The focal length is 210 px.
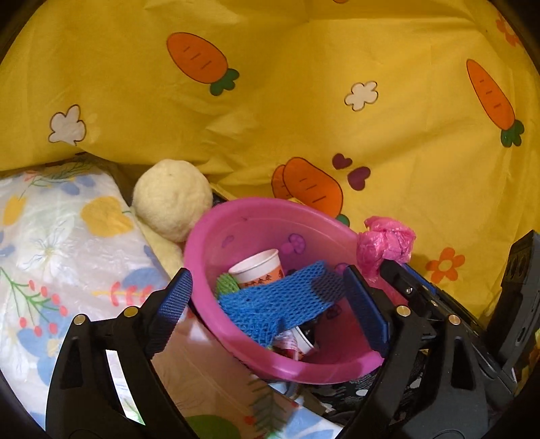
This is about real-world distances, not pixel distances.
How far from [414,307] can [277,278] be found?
17.4cm

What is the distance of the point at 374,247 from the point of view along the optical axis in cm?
15.3

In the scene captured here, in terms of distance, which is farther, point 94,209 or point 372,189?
point 372,189

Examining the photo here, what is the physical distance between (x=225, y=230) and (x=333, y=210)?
24.9 cm

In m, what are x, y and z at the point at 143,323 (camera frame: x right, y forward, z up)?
(-0.051, 0.065, -0.045)

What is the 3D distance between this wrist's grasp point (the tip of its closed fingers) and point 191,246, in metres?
0.073

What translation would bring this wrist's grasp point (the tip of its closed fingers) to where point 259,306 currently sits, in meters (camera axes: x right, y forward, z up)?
(-0.008, 0.075, -0.064)

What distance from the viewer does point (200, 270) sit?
145mm

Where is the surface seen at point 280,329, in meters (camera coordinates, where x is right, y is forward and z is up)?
(0.015, 0.195, -0.121)

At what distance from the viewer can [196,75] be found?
11.84 inches

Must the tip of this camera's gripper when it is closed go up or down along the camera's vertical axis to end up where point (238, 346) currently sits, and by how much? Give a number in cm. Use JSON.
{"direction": "down", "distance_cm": 4.4}

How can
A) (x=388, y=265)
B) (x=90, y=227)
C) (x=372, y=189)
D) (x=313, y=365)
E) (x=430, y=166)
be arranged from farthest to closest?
(x=372, y=189) > (x=430, y=166) > (x=90, y=227) > (x=388, y=265) > (x=313, y=365)

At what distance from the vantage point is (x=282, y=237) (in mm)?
310

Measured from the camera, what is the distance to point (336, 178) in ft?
1.214

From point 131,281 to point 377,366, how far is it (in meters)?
0.237

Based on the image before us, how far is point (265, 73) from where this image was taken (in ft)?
1.171

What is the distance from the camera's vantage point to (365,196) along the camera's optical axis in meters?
0.356

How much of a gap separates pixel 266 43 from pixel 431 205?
435 millimetres

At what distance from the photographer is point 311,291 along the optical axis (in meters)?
0.240

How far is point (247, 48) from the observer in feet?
0.977

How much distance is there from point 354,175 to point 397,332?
0.337m

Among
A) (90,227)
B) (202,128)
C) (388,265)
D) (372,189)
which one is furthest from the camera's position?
(202,128)

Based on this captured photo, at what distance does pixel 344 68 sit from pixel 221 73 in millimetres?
235

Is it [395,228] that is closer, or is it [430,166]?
[395,228]

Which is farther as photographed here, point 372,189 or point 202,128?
point 202,128

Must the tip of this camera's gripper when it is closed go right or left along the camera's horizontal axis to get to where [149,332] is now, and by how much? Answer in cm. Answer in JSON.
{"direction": "left", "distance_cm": 4.7}

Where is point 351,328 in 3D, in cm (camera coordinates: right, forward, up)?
(10.5, 21.2, -14.0)
